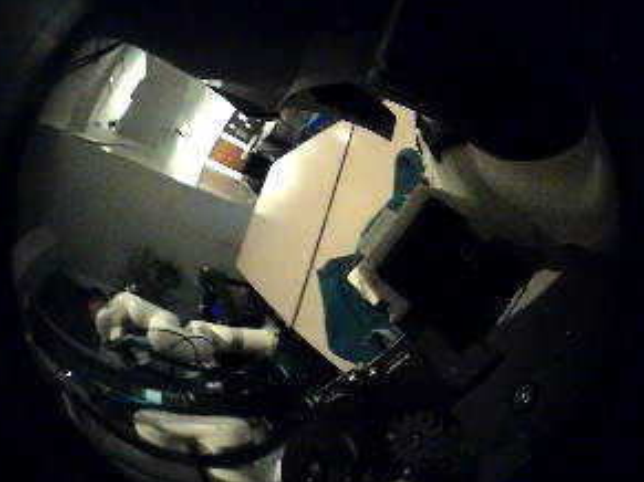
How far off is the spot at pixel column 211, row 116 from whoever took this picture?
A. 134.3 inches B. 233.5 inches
A
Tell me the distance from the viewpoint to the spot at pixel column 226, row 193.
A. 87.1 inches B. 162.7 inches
B
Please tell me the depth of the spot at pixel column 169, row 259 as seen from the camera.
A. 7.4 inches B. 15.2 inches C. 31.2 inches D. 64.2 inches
D
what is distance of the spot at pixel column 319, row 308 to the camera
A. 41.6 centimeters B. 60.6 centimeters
A
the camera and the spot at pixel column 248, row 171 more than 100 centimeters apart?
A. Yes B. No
A
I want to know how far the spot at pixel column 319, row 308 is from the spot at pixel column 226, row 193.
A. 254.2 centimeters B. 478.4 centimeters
B
